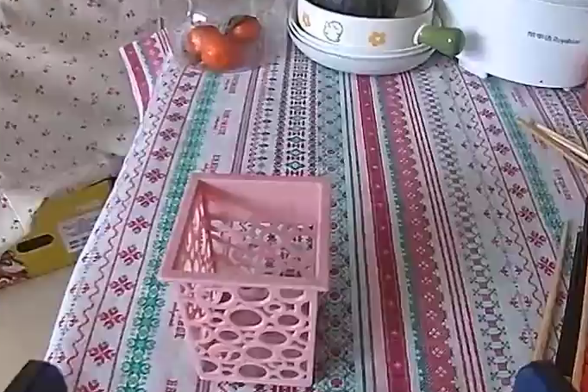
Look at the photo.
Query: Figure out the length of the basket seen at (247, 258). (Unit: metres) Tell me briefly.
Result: A ruler laid along the basket seen at (247, 258) would read about 0.119 m.
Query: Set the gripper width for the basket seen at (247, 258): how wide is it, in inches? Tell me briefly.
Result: The basket seen at (247, 258) has a width of 3.0 in.
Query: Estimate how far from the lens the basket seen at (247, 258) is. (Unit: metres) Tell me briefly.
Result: The distance from the camera to the basket seen at (247, 258) is 0.324 m.
